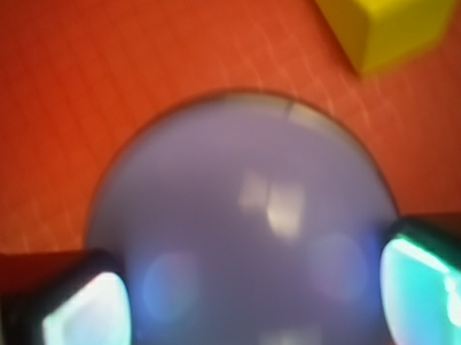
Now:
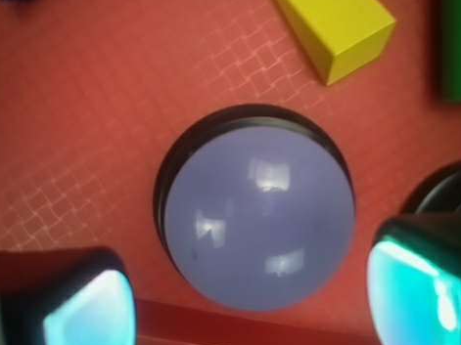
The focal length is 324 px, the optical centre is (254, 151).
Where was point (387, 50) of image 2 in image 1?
[448, 32]
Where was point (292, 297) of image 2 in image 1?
out of view
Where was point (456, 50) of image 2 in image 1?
out of view
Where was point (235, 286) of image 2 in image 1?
out of view
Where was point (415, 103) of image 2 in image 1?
out of view
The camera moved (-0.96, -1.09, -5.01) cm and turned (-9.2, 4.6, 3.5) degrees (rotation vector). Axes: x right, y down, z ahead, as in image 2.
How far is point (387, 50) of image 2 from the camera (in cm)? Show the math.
Match in image 1: (448, 32)
Lens distortion: too large to triangulate
Depth: about 14.7 cm
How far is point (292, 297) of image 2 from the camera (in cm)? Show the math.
Match in image 1: out of view, so can't triangulate
Depth: about 12.0 cm
